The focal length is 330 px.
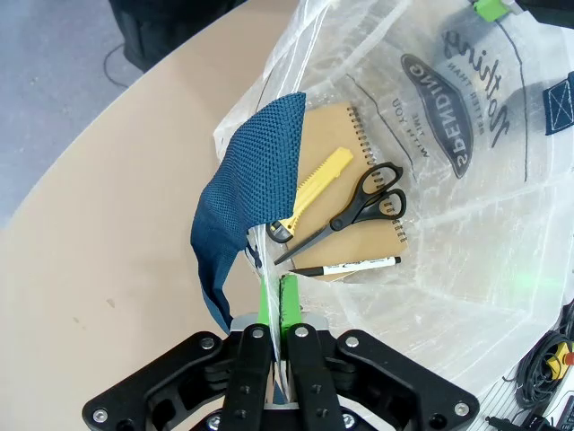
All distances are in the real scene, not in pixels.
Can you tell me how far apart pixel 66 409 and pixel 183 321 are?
0.731ft

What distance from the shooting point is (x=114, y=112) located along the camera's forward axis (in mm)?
378

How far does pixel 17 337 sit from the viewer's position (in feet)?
1.039

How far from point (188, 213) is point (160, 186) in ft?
0.161

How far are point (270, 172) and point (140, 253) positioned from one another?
315 mm

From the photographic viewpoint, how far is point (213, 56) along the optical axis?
41.3cm

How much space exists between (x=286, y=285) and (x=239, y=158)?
0.198ft

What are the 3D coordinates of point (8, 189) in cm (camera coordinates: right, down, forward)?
(-109.7, -13.2, 98.5)

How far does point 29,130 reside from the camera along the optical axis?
1.025 metres

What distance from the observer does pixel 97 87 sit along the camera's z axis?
1124mm

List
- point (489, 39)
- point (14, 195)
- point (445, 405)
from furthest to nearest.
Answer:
point (14, 195)
point (489, 39)
point (445, 405)

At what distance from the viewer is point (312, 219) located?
1.154ft

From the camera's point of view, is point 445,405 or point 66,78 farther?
point 66,78

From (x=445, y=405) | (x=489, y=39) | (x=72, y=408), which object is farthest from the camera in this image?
(x=72, y=408)

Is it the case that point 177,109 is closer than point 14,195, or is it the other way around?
point 177,109

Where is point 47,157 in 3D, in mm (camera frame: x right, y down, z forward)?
(-927, -258, 1047)

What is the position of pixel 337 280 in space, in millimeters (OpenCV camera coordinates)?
(66, 66, 362)

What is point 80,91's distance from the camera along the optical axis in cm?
110.4

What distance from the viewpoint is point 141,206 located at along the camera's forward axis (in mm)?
375

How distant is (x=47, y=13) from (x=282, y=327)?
1865 mm

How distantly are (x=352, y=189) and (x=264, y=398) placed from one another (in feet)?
1.002

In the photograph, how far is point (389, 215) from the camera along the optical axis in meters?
0.369
